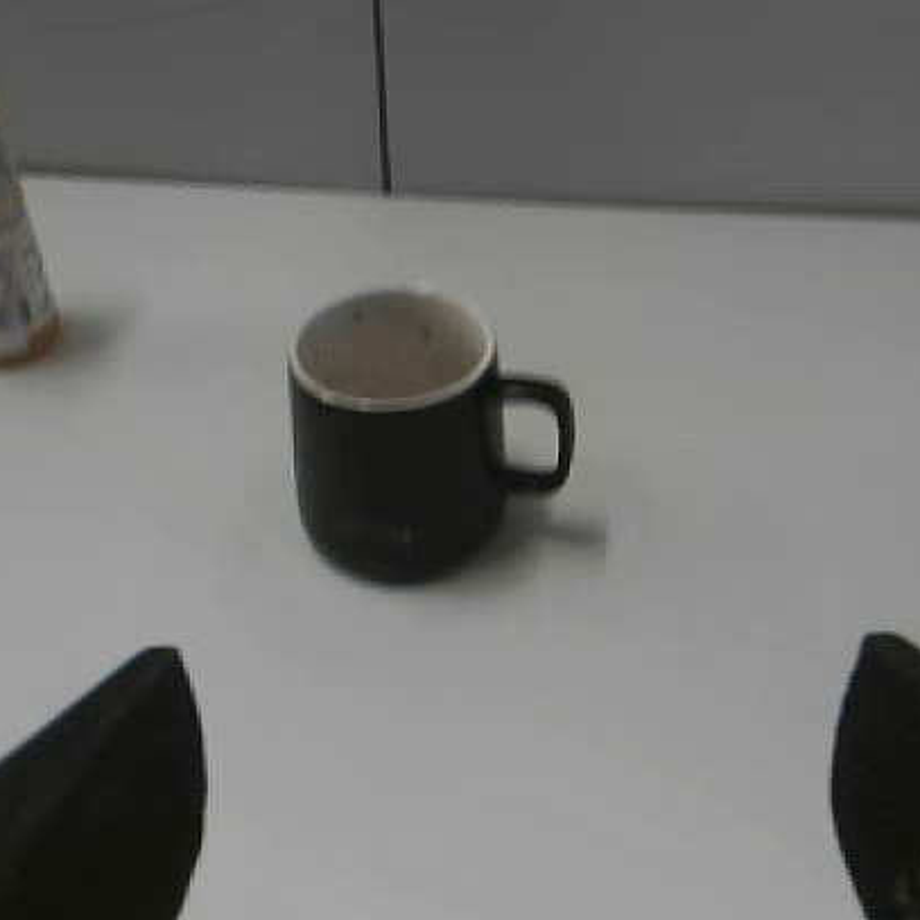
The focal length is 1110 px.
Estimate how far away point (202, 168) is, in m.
0.678
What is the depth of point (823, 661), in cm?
43.3
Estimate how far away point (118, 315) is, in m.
0.585
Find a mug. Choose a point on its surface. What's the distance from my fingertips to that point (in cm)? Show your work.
Where the fingertips would meet: at (527, 734), depth ≈ 12.1 cm
Mug: at (446, 491), depth ≈ 42.7 cm
Forward = object depth - fingertip depth = 42.7 - 12.1 = 30.6 cm
Right of the fingertips ≈ -3.4 cm
Down from the fingertips ≈ -2.9 cm
Straight-line distance = √(forward² + right² + down²) = √(30.6² + (-3.4)² + (-2.9)²) = 30.9 cm
